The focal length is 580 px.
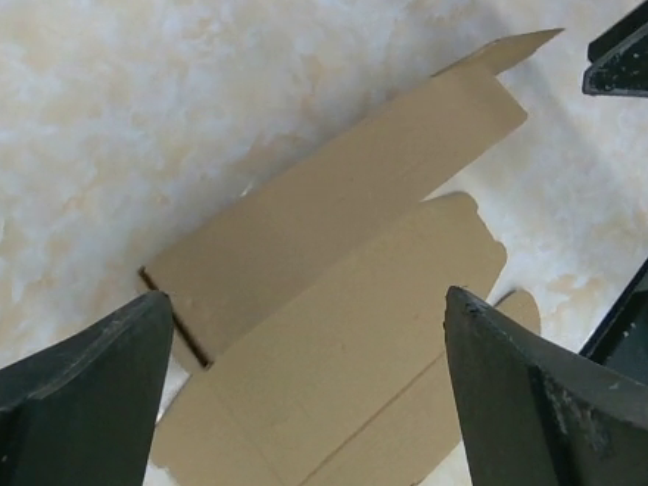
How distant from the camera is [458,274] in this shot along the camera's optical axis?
1.297 ft

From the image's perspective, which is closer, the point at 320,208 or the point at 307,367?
the point at 320,208

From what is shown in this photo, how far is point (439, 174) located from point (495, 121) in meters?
0.049

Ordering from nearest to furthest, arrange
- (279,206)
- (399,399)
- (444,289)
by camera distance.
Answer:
(279,206) < (399,399) < (444,289)

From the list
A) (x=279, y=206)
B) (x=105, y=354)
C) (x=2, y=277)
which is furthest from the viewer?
(x=2, y=277)

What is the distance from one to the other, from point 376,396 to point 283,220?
0.157 meters

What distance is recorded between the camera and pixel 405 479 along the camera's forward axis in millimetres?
359

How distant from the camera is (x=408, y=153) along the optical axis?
0.921 feet

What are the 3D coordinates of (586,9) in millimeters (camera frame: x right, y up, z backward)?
(218, 194, -479)

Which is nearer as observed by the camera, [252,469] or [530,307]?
[252,469]

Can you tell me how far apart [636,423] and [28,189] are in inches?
12.29

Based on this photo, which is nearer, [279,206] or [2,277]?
[279,206]

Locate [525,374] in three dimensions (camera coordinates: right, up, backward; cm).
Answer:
(3.2, -2.1, -9.4)

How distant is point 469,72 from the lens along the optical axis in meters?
0.307

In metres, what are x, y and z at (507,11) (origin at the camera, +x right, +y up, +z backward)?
(0.142, 0.180, -0.447)

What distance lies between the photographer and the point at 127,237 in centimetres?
32.0

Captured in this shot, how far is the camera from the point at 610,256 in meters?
0.448

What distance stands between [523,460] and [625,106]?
46.3 cm

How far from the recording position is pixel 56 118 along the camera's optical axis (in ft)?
1.033

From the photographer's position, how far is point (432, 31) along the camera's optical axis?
41.8cm

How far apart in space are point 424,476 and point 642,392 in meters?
0.306

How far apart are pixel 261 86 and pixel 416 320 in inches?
7.11

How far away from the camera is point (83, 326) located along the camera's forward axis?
30.5 cm
